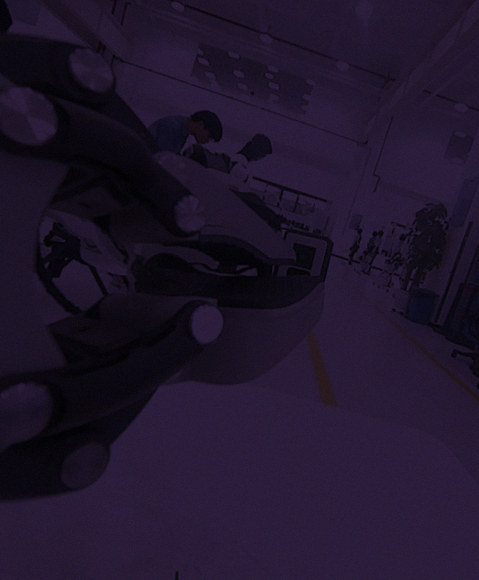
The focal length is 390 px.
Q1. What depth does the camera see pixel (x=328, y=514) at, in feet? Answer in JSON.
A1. {"value_ft": 1.3}

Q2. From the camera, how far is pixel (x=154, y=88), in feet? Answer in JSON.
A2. {"value_ft": 23.5}

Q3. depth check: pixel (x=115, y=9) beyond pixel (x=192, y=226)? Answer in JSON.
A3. {"value": true}

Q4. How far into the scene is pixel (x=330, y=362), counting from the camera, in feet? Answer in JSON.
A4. {"value_ft": 9.8}

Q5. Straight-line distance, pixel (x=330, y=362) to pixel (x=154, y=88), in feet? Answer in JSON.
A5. {"value_ft": 21.0}

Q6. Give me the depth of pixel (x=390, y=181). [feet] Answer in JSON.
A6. {"value_ft": 22.8}

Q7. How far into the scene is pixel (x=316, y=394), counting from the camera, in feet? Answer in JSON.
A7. {"value_ft": 7.9}

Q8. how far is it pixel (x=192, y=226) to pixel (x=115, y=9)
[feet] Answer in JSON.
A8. {"value_ft": 28.2}

